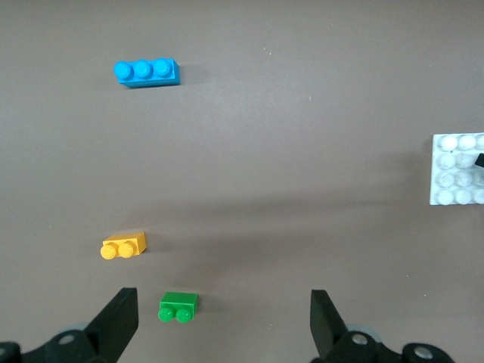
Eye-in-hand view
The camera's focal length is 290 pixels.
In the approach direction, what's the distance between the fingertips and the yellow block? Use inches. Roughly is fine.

13 in

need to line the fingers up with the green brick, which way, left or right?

left

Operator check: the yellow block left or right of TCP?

left

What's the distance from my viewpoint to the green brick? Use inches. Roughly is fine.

21 in

